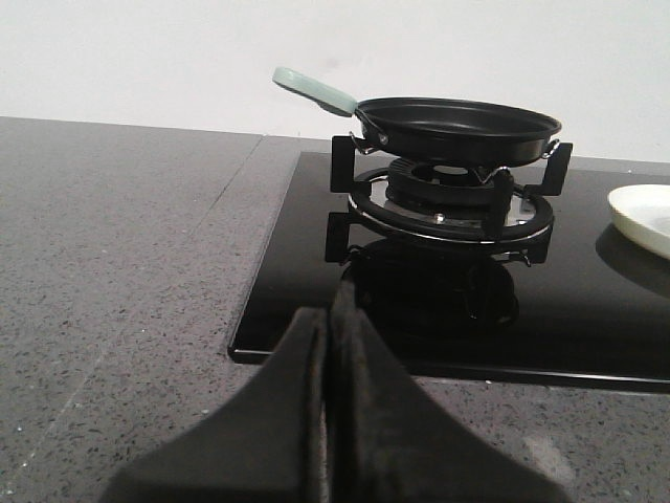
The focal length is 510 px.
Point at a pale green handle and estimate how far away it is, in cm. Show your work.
Pixel: (331, 100)
Edges: (276, 71), (354, 110)
Size in the image = √((354 - 276)² + (110 - 71)²) = 87 px
True size ≈ 6.1 cm
Distance from the camera = focal length × true size / size in the image = 510 × 6.1 / 87 = 35.8 cm
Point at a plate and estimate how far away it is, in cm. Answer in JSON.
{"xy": [641, 206], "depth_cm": 47.6}
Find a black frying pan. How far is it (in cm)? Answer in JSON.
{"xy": [494, 125], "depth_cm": 49.0}
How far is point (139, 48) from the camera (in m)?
0.687
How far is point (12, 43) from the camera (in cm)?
68.7
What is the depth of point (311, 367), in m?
0.093
